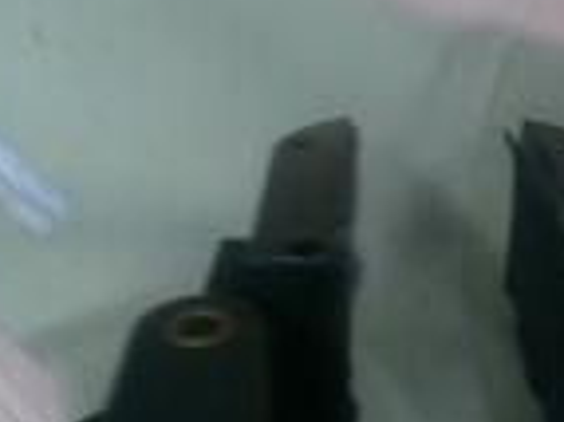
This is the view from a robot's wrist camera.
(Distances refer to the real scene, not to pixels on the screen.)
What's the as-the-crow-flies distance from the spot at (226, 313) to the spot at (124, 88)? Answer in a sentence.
The spot at (226, 313) and the spot at (124, 88) are 7.1 cm apart.
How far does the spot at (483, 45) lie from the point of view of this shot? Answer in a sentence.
The scene depth at the spot at (483, 45) is 13.0 cm.
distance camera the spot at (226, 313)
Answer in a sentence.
From where the picture was taken, the spot at (226, 313) is about 7.3 cm away.
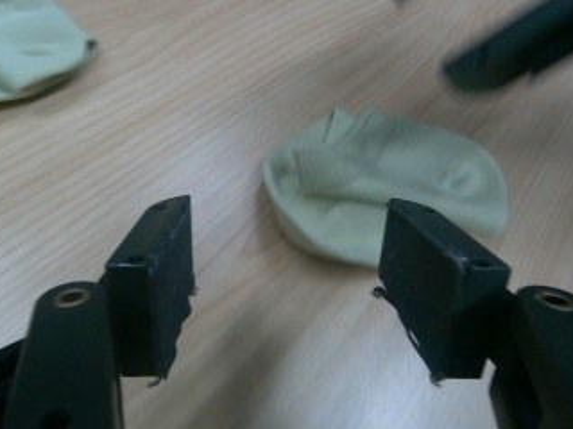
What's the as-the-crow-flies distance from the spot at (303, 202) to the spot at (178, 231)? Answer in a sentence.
The spot at (303, 202) and the spot at (178, 231) are 8.4 cm apart.
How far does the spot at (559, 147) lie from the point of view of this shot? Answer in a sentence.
The scene depth at the spot at (559, 147) is 23.5 cm.
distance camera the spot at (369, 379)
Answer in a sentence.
From where the picture was taken, the spot at (369, 379) is about 13.7 cm away.
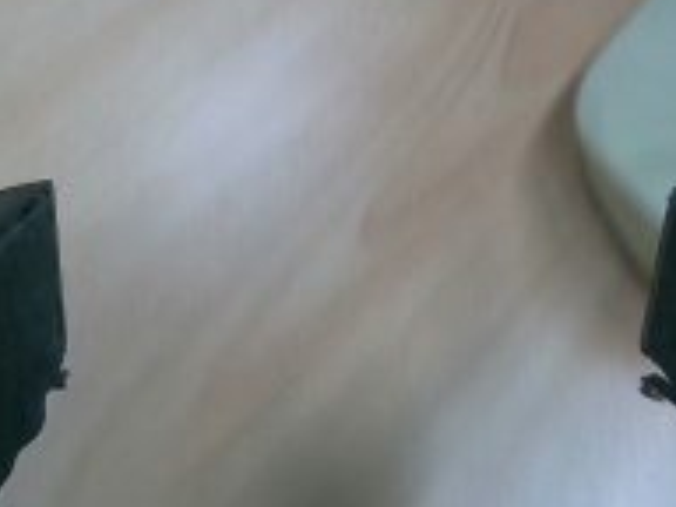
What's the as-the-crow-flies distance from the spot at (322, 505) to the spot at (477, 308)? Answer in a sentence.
The spot at (322, 505) and the spot at (477, 308) are 5.2 cm apart.
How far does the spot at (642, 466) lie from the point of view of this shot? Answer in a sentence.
The scene depth at the spot at (642, 466) is 15.3 cm.
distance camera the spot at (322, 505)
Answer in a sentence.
From where the picture was taken, the spot at (322, 505) is about 14.0 cm away.
